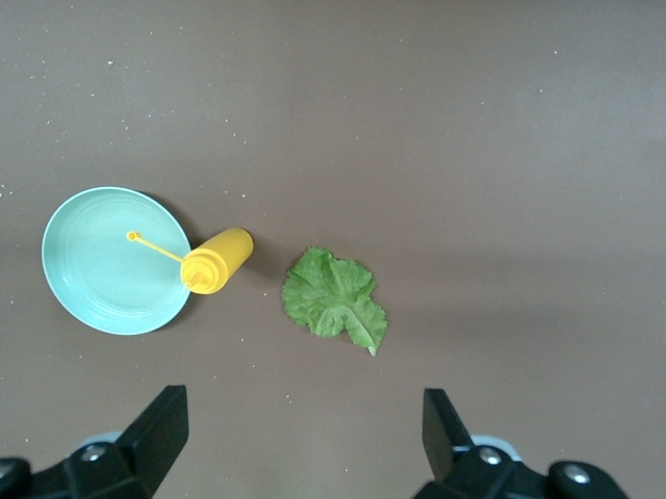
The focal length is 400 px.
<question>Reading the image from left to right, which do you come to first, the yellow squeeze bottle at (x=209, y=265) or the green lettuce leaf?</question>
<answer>the yellow squeeze bottle</answer>
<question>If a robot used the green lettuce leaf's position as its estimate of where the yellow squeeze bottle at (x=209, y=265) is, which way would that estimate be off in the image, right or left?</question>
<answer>right</answer>
